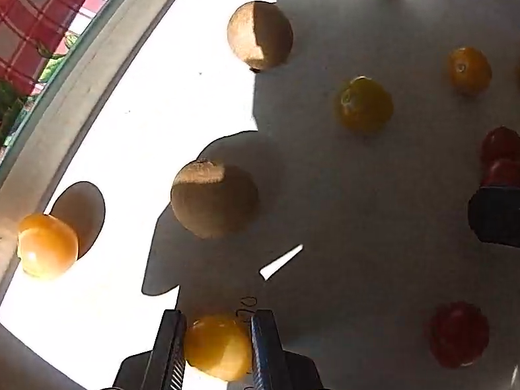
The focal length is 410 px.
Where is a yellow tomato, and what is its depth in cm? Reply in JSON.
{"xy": [218, 346], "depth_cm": 11.4}
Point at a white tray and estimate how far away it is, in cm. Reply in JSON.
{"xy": [171, 55], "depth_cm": 15.7}
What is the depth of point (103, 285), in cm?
13.3
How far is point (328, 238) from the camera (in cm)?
13.9
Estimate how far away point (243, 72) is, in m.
0.155
